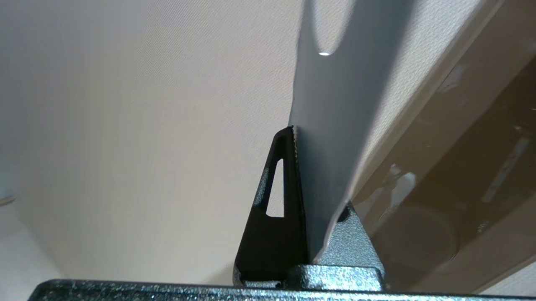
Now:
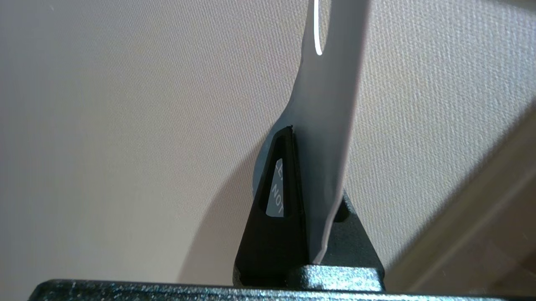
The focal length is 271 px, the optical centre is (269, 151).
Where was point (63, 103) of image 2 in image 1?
[120, 51]
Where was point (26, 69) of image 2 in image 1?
[97, 23]
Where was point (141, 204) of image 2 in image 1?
[169, 137]
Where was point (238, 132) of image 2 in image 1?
[242, 76]
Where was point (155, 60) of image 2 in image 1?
[189, 17]
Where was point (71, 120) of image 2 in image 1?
[124, 65]
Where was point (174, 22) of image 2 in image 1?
out of view
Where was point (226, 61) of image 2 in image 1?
[238, 18]
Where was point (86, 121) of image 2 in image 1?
[135, 66]
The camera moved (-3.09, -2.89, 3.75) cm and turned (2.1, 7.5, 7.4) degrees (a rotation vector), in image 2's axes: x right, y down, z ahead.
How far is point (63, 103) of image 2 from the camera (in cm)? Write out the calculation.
Match in image 1: (120, 51)
Lens distortion: small
With the camera's turn undone = (120, 51) rotated by (-2.1, -7.5, -7.4) degrees = (60, 78)
Shift in y = 78 - 103 = -25 px
Pixels from centre = 78 - 151 = -73 px
Depth = (focal length * move down - pixels from centre * move ahead) / shift = (271 * (-2.89) - (-73) * 3.75) / (-25) = (-783.19 - (-273.75)) / (-25) = -509.44 / (-25) = 20.4 cm
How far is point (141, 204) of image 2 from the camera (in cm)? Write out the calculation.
Match in image 1: (169, 137)
Lens distortion: small
With the camera's turn undone = (169, 137) rotated by (-2.1, -7.5, -7.4) degrees = (126, 163)
Shift in y = 163 - 204 = -41 px
Pixels from centre = 163 - 151 = 12 px
Depth = (focal length * move down - pixels from centre * move ahead) / shift = (271 * (-2.89) - 12 * 3.75) / (-41) = (-783.19 - 45) / (-41) = -828.19 / (-41) = 20.2 cm
